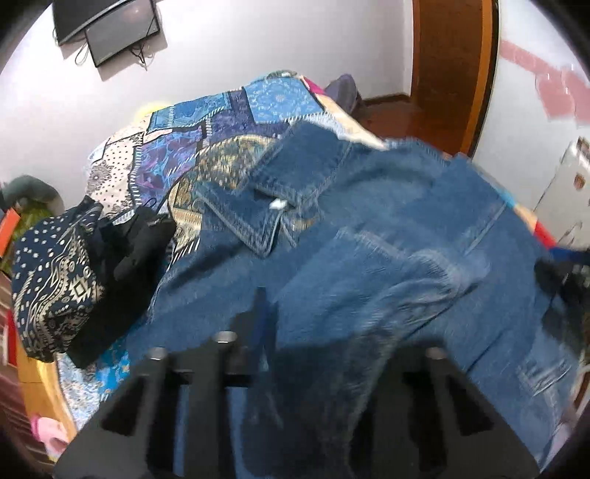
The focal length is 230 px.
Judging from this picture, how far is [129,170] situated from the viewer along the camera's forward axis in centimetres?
40.5

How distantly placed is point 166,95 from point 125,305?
4.160 ft

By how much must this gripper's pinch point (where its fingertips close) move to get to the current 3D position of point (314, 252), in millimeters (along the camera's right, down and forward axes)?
(16, -22, 64)

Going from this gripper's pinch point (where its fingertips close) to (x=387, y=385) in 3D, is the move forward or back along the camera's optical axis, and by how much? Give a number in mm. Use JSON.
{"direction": "back", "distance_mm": 76}

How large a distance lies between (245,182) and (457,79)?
1944 millimetres

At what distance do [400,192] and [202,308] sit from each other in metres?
0.229

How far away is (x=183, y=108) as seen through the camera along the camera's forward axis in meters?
0.541

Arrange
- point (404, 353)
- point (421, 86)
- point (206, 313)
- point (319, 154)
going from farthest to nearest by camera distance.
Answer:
point (421, 86)
point (319, 154)
point (206, 313)
point (404, 353)

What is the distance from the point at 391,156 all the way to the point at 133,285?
1.117ft

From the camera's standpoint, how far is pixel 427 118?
4.912ft

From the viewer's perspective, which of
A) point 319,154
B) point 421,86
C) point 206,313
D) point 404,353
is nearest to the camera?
point 404,353

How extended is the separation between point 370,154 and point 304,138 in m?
0.076

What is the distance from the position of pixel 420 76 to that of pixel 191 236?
7.107 feet

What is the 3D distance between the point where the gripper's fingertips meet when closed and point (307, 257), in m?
0.066

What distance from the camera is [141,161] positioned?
423mm

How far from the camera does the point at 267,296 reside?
182 millimetres

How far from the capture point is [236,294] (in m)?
0.199

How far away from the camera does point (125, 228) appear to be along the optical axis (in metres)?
0.302

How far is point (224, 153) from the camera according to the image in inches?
12.22

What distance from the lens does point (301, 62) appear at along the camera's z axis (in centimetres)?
117.0

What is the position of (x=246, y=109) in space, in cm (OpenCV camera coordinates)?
(-13.3, -34.0, 52.2)

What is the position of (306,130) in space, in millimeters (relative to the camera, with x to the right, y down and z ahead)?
(12, -126, 245)

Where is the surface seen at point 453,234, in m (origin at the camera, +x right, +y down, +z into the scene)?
(0.130, -0.002, 0.155)

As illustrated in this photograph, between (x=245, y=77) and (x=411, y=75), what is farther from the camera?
(x=411, y=75)

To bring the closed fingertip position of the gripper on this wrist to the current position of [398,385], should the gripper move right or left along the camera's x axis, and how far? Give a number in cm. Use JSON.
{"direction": "right", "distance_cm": 3.2}

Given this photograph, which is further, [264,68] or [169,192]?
[264,68]

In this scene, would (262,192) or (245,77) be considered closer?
(262,192)
